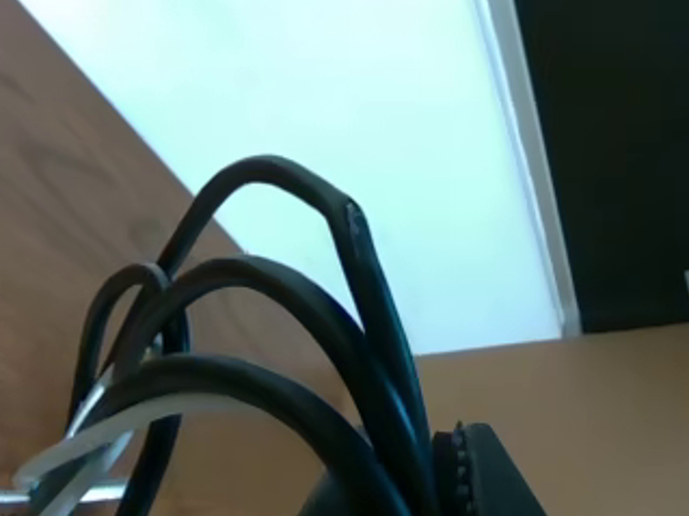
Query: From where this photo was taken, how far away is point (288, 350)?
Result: ~97.2 cm.
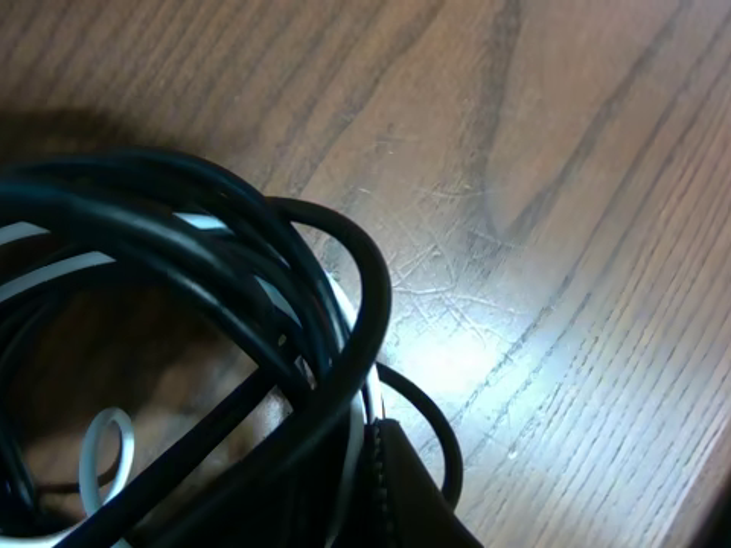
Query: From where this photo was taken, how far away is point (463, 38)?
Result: ~14.5 cm.
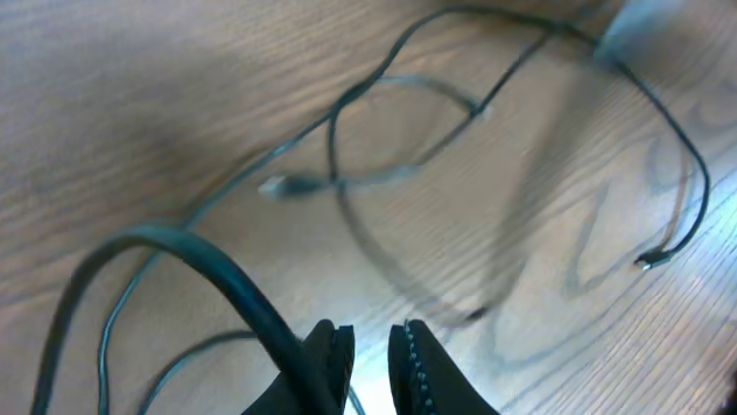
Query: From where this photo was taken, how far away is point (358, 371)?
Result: ~26.8 cm.
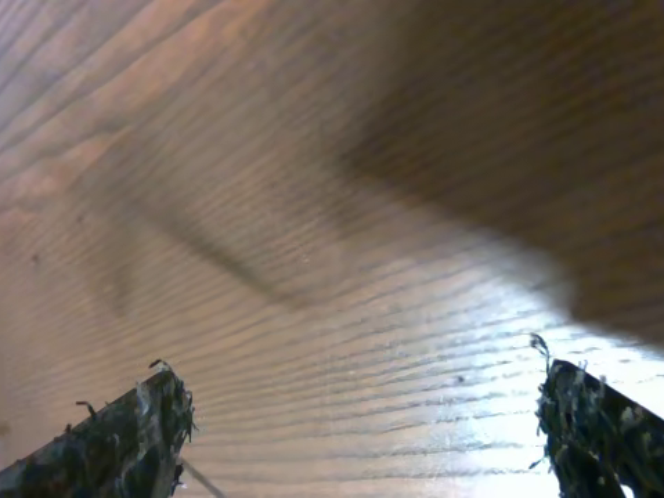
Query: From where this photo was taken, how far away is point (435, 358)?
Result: ~13.5 cm.
